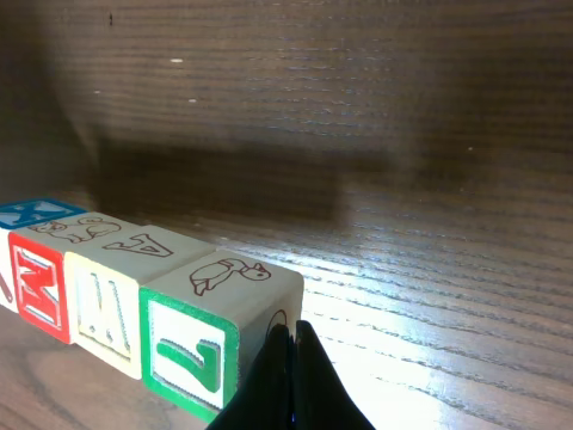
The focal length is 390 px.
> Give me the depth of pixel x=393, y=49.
13.1 centimetres.
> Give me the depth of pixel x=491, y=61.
12.3 centimetres.
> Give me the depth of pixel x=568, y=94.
11.8 centimetres.
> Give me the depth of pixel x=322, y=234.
14.9 centimetres.
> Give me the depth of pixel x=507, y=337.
13.4 centimetres.
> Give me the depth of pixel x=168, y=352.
9.0 centimetres.
